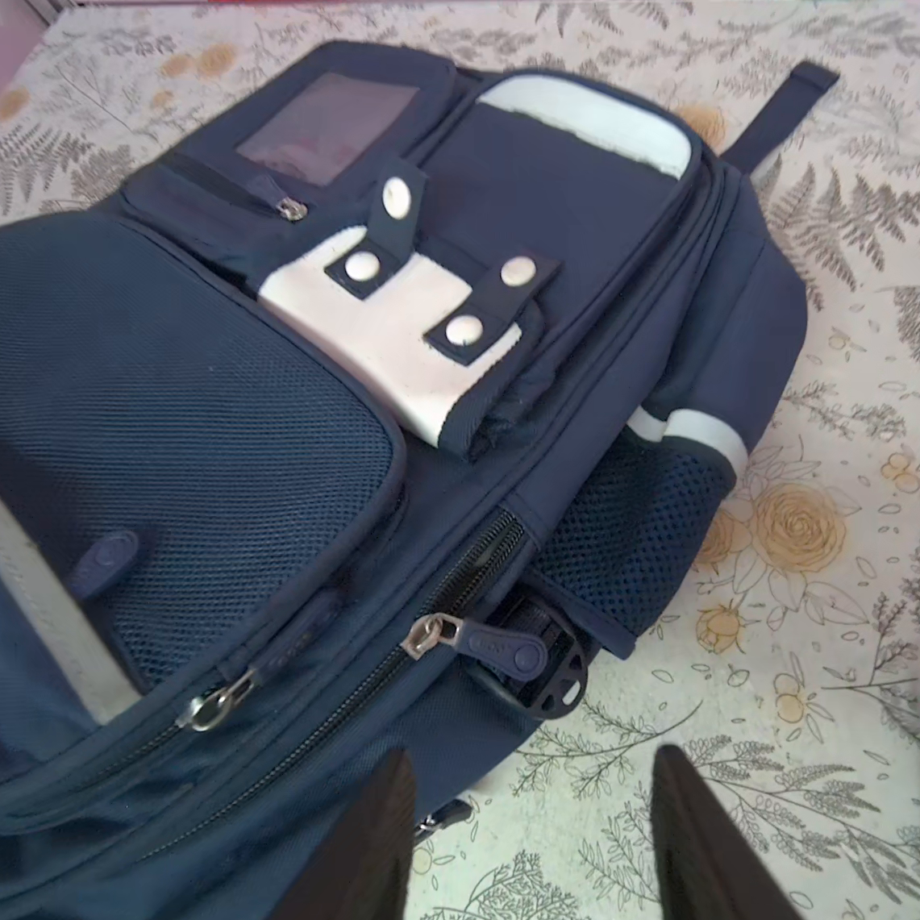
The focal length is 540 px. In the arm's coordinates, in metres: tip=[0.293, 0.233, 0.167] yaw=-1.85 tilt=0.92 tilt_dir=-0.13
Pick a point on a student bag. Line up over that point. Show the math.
Student bag: pixel (187, 420)
Spot straight below the gripper: (594, 757)
Error right in the image ≈ -0.127 m
Error up in the image ≈ 0.101 m
Image right, in the arm's axes = (cos(yaw), sin(yaw)) = (cos(-1.85), sin(-1.85)) = (-0.276, -0.961)
Image up, in the arm's axes = (-sin(yaw), cos(yaw)) = (0.961, -0.276)
Move = error right * image right + error up * image up = -0.127 * (-0.276, -0.961) + 0.101 * (0.961, -0.276) = (0.132, 0.094) m
Goal = tip + move = (0.293, 0.233) + (0.132, 0.094) = (0.425, 0.327) m
Length of the move = sqrt(0.132^2 + 0.094^2) = 0.162 m
Lined up before moving (within 0.02 m)? 0.162 >= 0.02, so no
